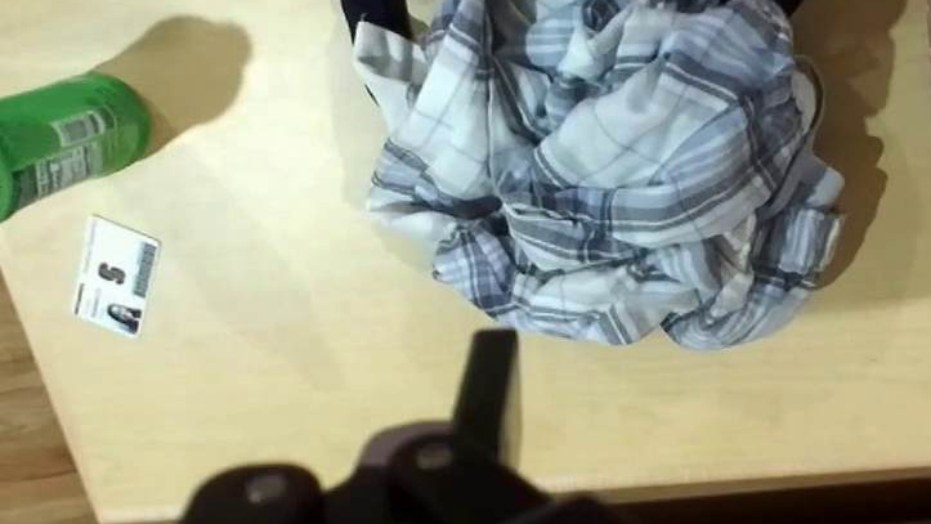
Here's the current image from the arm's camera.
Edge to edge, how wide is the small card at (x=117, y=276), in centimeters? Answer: ~5.5 cm.
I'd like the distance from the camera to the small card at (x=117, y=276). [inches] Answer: ~27.5 in.
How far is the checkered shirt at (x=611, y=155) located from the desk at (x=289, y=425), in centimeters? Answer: ~38.0 cm.
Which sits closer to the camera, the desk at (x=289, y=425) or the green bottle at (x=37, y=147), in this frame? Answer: The green bottle.
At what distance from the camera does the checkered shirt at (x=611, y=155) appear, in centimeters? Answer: ~49.8 cm.
